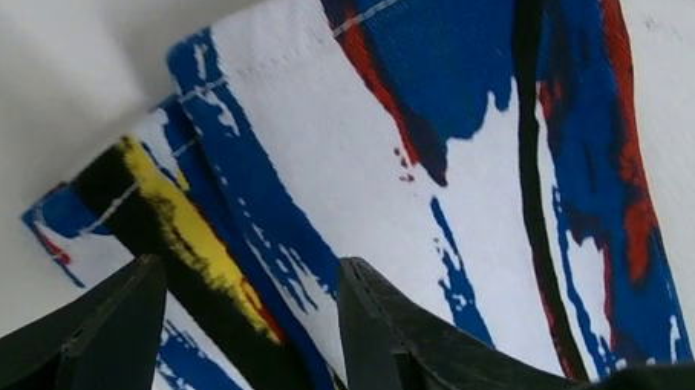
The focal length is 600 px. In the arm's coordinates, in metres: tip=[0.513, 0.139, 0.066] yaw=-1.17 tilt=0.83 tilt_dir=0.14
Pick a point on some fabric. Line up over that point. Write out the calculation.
Fabric: pixel (417, 112)
Where the gripper would land: (219, 242)
Offset right in the image ≈ 0.068 m
Offset up in the image ≈ 0.041 m
Image right, in the arm's axes = (cos(yaw), sin(yaw)) = (cos(-1.17), sin(-1.17)) = (0.390, -0.921)
Image up, in the arm's axes = (-sin(yaw), cos(yaw)) = (0.921, 0.390)
Move = offset right · image right + offset up · image up = 0.068 · (0.390, -0.921) + 0.041 · (0.921, 0.390) = (0.064, -0.047) m
Goal = tip + move = (0.513, 0.139) + (0.064, -0.047) = (0.577, 0.092) m
Length of the move = √(0.064² + (-0.047)²) = 0.079 m
Lined up already (within 0.02 m)? 0.079 ≥ 0.02, so no
